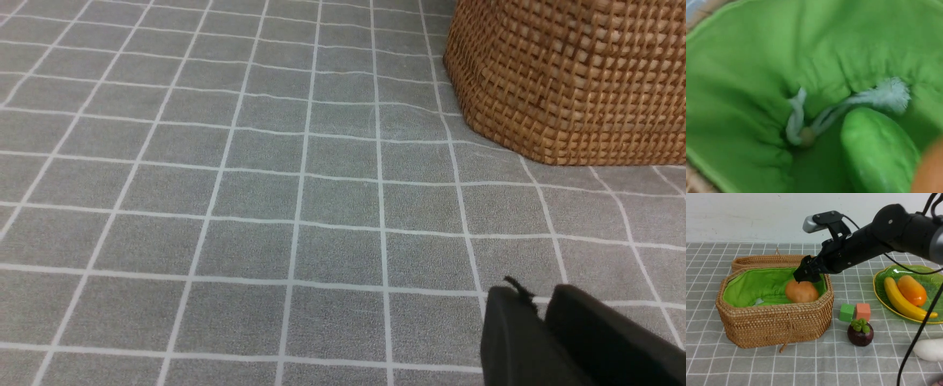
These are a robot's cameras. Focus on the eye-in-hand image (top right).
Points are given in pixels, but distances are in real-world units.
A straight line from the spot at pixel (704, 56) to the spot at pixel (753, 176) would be 7.4 cm long.
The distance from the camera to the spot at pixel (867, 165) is 27.6 cm.
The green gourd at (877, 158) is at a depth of 27.3 cm.
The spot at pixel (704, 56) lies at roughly 25.8 cm from the camera.
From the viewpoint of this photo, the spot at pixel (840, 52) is 29.4 cm away.
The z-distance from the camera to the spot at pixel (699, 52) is 25.6 cm.
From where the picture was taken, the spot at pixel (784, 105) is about 30.7 cm away.
